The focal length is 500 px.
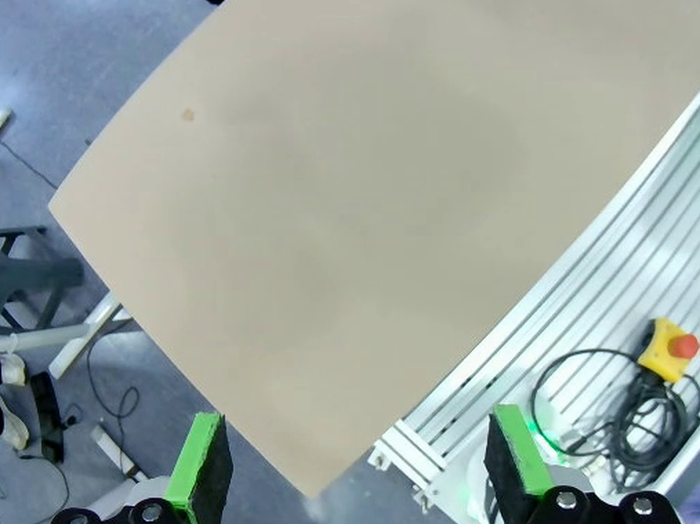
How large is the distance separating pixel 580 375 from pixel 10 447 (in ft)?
6.940

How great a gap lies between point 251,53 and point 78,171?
319 mm

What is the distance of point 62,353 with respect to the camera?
5.267ft

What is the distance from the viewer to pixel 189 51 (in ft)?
2.210

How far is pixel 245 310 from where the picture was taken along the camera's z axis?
0.645m

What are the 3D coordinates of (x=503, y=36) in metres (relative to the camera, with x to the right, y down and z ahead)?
(0.208, -0.313, 0.622)

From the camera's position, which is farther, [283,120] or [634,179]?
[634,179]

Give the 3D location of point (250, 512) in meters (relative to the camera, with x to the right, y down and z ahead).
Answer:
(-0.346, 0.856, 1.553)

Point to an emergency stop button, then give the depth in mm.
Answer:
(674,346), 630 mm

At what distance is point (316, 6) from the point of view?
0.654 meters

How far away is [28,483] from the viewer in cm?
165.1

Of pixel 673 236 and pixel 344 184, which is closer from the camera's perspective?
pixel 344 184

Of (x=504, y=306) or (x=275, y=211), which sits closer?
(x=504, y=306)

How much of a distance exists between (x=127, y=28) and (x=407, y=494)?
1979 mm

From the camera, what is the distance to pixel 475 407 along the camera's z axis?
74.0 centimetres

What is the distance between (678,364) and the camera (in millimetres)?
632

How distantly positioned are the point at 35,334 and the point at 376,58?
1271 mm

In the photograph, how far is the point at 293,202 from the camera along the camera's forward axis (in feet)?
2.114
